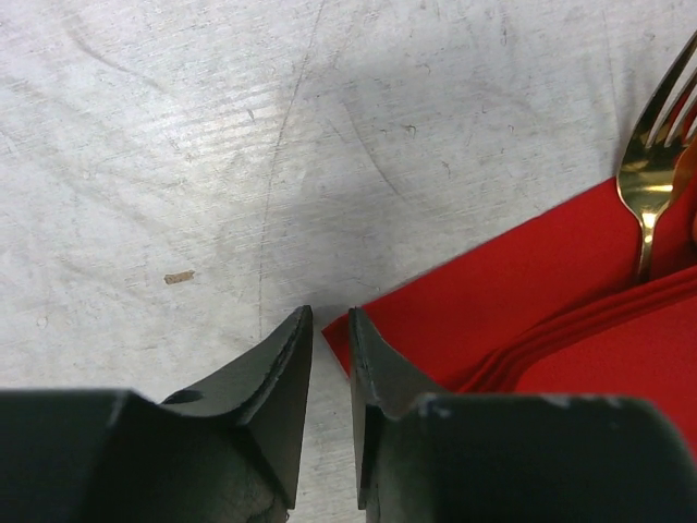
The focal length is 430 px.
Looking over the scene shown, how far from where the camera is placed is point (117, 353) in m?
0.156

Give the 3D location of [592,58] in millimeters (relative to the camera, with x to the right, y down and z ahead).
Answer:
(74, -63, 128)

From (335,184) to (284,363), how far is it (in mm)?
66

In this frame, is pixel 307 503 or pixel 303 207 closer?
pixel 303 207

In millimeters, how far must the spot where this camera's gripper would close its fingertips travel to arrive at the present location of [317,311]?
6

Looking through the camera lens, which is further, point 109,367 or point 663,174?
point 109,367

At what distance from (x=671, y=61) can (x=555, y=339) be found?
9.3 centimetres

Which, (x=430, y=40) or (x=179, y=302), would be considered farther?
(x=179, y=302)

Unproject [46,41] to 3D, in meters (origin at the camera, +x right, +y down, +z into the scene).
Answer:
(-0.088, -0.066, 0.124)

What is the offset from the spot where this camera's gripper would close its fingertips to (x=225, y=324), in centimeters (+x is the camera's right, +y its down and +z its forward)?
(-3.8, 0.3, 0.3)

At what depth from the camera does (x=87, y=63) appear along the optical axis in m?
0.126

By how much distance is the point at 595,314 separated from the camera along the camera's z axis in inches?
5.71

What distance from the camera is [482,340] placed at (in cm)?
15.5

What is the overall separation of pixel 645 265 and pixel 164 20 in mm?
173

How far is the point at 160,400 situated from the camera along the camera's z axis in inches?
6.38

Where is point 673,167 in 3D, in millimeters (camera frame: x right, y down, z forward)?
(104, -32, 135)

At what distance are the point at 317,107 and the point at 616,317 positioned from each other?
12.0cm

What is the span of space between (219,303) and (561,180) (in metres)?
0.122

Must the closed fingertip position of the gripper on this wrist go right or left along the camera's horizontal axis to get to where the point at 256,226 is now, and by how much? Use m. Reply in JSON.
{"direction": "left", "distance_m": 0.025}

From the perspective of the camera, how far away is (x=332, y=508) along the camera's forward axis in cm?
18.0

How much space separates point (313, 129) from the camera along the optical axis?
13.3cm

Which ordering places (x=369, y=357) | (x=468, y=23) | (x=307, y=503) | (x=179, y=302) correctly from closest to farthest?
(x=369, y=357), (x=468, y=23), (x=179, y=302), (x=307, y=503)

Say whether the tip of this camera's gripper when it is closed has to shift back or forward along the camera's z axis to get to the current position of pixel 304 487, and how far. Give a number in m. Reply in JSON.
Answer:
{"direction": "forward", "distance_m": 0.027}

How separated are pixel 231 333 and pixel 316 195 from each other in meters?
0.059

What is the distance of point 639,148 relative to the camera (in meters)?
0.135

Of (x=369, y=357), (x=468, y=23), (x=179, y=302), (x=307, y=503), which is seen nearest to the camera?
(x=369, y=357)

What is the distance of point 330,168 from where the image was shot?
0.137 meters
